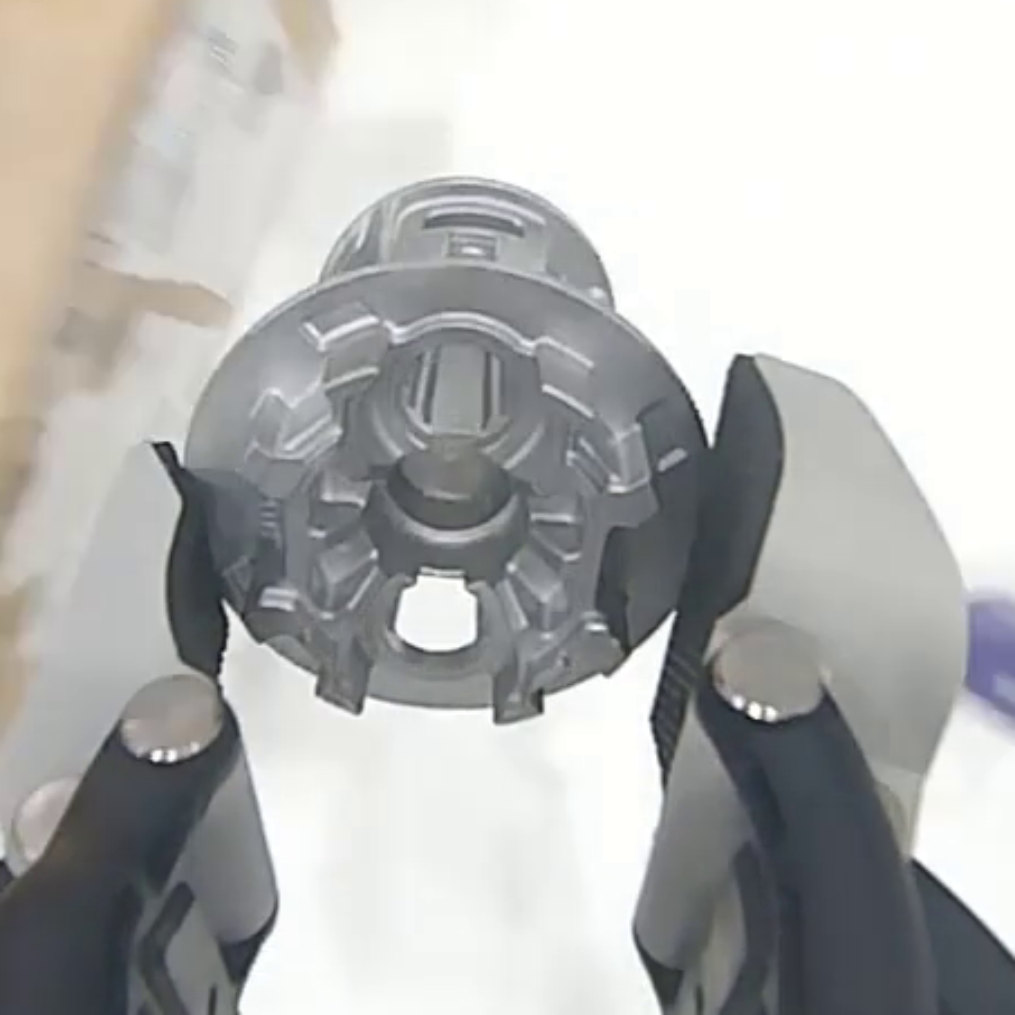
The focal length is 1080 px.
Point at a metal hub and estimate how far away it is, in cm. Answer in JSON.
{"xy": [442, 438], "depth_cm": 10.8}
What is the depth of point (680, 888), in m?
0.090
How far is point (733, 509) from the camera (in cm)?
10.5
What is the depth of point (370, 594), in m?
0.115
